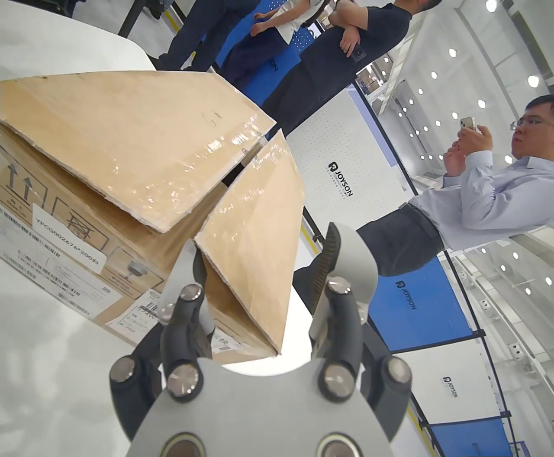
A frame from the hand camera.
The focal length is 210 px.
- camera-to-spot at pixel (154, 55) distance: 1.6 m
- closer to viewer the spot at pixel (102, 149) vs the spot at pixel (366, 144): the spot at pixel (102, 149)
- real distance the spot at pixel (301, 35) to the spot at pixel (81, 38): 2.2 m
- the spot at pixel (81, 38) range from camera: 0.3 m
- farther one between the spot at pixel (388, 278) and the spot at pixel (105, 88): the spot at pixel (388, 278)
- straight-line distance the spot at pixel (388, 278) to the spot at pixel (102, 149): 2.7 m
